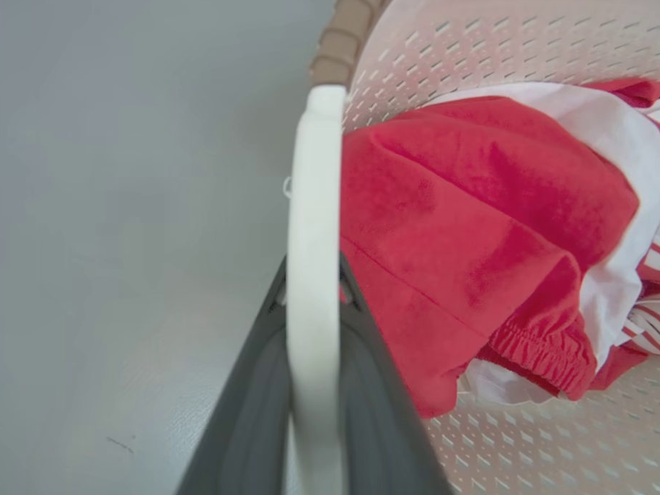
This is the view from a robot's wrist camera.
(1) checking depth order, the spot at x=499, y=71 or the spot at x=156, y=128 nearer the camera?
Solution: The spot at x=499, y=71.
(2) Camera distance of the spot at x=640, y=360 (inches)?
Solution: Around 9.7 in.
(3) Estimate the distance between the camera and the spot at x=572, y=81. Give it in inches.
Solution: About 7.6 in from the camera.
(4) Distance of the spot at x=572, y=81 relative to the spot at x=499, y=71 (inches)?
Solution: They're about 1.8 in apart.
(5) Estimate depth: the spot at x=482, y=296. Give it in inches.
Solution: About 5.8 in from the camera.
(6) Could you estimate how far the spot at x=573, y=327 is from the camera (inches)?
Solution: The spot at x=573, y=327 sits about 7.5 in away.
